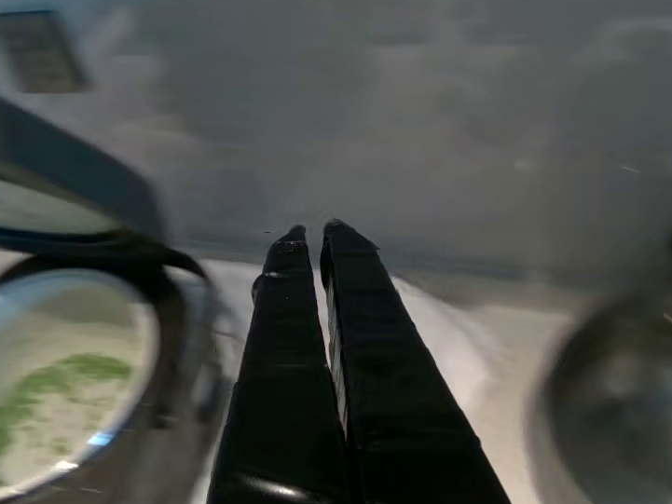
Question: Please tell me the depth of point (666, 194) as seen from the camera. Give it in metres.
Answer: 0.532 metres.

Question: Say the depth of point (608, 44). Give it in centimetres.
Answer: 45.7 centimetres.

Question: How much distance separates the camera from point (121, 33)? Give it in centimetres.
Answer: 55.6 centimetres.

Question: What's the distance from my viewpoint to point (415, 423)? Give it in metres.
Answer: 0.083 metres.

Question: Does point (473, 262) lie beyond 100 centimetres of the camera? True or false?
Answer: False.

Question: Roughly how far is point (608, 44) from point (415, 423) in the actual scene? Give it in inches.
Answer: 17.7 inches.

